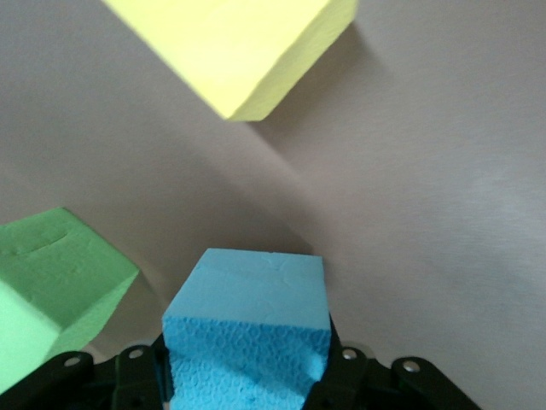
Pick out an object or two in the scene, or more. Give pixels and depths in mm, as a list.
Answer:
- light blue block (246, 329): 112 mm
- green cube (52, 289): 149 mm

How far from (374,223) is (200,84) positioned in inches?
4.20

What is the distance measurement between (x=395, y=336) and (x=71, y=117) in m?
0.212

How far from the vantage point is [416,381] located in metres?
0.099

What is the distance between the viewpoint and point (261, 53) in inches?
3.85

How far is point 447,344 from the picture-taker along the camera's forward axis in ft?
0.579

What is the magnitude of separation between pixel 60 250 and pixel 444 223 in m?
0.193

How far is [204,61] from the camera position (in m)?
0.101

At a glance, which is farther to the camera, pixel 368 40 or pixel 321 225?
pixel 321 225

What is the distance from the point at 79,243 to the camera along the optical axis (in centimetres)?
18.0

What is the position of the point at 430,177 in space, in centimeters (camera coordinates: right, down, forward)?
(7.3, -1.5, 15.5)

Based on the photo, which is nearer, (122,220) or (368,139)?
(368,139)

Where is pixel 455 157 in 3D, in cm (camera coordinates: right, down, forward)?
(8.3, -2.4, 15.1)

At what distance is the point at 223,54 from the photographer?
10.0 centimetres

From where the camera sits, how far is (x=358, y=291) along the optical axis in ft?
0.578

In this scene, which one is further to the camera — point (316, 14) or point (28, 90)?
point (28, 90)

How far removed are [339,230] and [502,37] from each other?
0.108 meters

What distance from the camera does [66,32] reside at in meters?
0.165
